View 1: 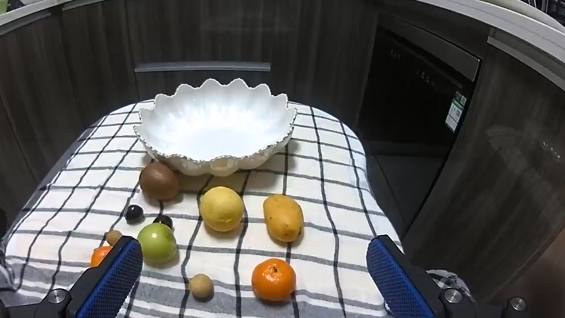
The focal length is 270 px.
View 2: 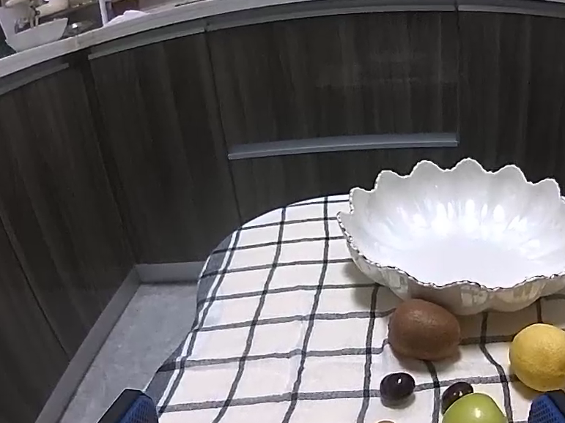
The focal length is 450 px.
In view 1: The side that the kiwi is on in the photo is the left.
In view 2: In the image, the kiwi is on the right.
